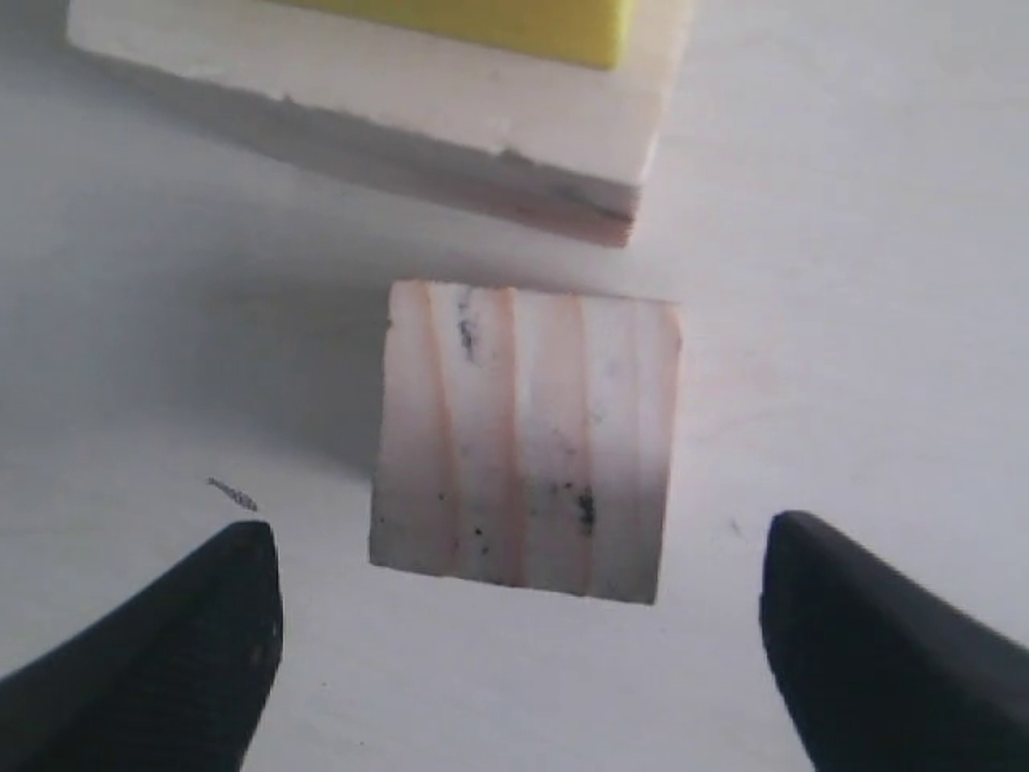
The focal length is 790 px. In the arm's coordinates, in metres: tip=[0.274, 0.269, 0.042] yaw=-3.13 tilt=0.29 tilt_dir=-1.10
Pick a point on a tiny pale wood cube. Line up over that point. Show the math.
Tiny pale wood cube: pixel (523, 475)
Spot straight below the gripper: (529, 550)
Offset right in the image ≈ -0.002 m
Offset up in the image ≈ 0.013 m
Image right, in the arm's axes = (cos(yaw), sin(yaw)) = (cos(-3.13), sin(-3.13)) = (-1.000, -0.012)
Image up, in the arm's axes = (-sin(yaw), cos(yaw)) = (0.012, -1.000)
Move = offset right * image right + offset up * image up = -0.002 * (-1.000, -0.012) + 0.013 * (0.012, -1.000) = (0.002, -0.013) m
Target = tip + move = (0.274, 0.269) + (0.002, -0.013) = (0.276, 0.256) m
Length of the move = sqrt(0.002^2 + (-0.013)^2) = 0.013 m
Lined up before moving (within 0.02 m)? 0.013 < 0.02, so yes
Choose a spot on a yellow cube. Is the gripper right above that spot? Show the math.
Yellow cube: pixel (569, 31)
Spot straight below the gripper: (529, 550)
Offset right in the image ≈ 0.006 m
Offset up in the image ≈ 0.073 m
Image right, in the arm's axes = (cos(yaw), sin(yaw)) = (cos(-3.13), sin(-3.13)) = (-1.000, -0.012)
Image up, in the arm's axes = (-sin(yaw), cos(yaw)) = (0.012, -1.000)
Move = offset right * image right + offset up * image up = 0.006 * (-1.000, -0.012) + 0.073 * (0.012, -1.000) = (-0.005, -0.073) m
Target = tip + move = (0.274, 0.269) + (-0.005, -0.073) = (0.269, 0.196) m
Length of the move = sqrt((-0.005)^2 + (-0.073)^2) = 0.073 m
Lined up (within 0.02 m)? 0.073 >= 0.02, so no
